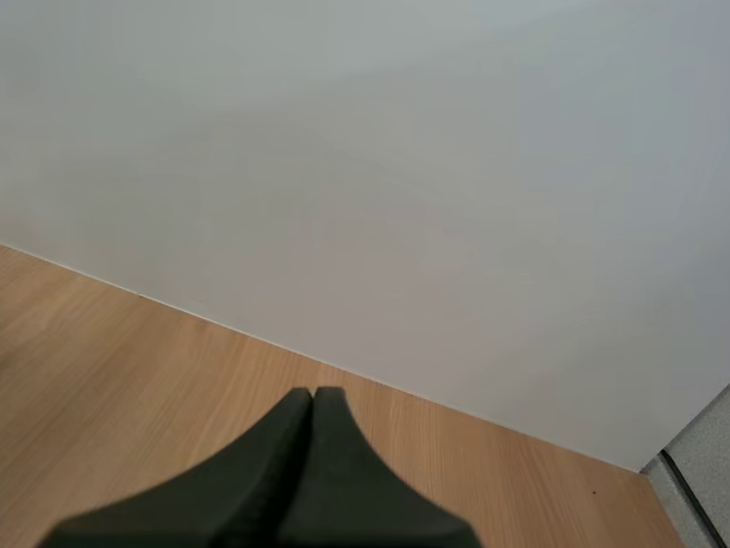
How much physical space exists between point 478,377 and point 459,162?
235 millimetres

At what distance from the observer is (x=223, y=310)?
1.586ft

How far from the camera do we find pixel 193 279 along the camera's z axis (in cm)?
46.9

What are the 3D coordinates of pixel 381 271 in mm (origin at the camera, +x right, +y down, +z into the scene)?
(16, -3, 450)

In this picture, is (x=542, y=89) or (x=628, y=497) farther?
(x=628, y=497)

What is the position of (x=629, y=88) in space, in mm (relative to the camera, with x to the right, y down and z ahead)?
(211, -148, 365)

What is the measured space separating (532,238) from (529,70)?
0.475ft

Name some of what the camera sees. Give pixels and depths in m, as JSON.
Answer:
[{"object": "white wall", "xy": [401, 168], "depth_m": 0.403}]

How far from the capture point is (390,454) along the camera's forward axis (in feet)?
1.41

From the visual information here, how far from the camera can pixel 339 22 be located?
354 mm

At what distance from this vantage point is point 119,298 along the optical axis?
46.8 centimetres

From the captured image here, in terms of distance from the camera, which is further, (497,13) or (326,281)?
(326,281)

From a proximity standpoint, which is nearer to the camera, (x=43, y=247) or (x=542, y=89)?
(x=542, y=89)

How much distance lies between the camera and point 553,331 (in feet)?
1.54

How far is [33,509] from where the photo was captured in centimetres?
28.6

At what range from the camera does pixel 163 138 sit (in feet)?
1.33

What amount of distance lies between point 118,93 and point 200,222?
126 mm

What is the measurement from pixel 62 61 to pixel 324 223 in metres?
0.25
